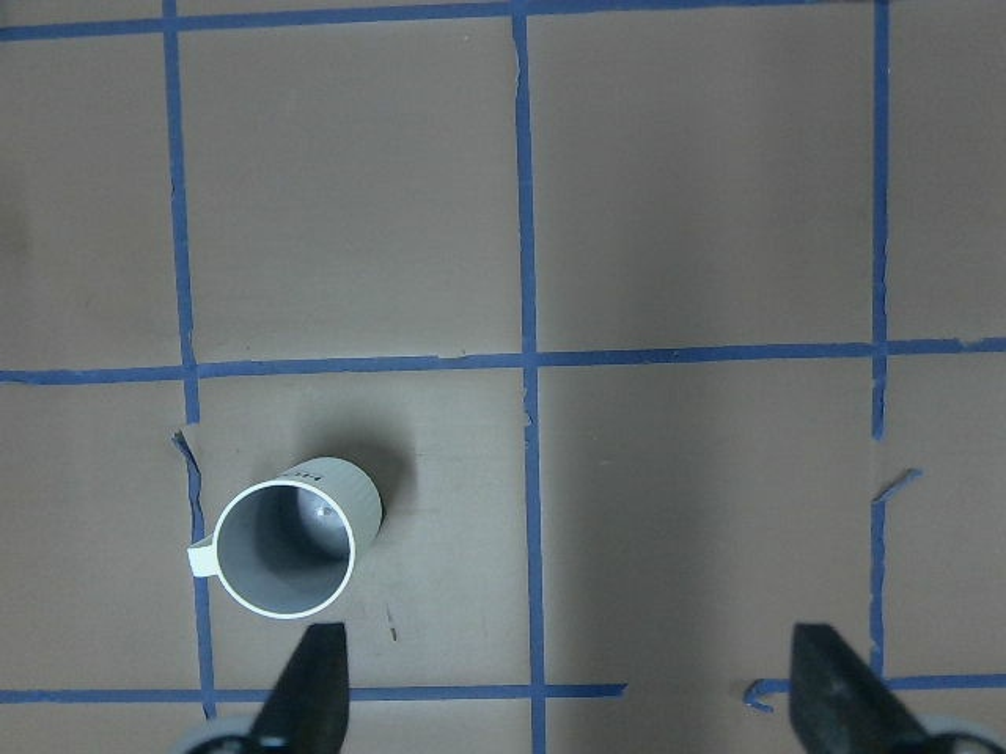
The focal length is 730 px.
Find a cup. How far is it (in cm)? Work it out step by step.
Location: (285, 545)
Edges: (238, 599), (358, 469)
Apparent span = √((358 - 238)² + (599 - 469)²) = 177 px
Real span ≈ 11.3 cm
Depth = focal length · real span / apparent span = 730 · 11.3 / 177 = 46.6 cm
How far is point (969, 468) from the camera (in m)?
0.503
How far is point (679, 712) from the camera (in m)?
0.522
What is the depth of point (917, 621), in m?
0.512
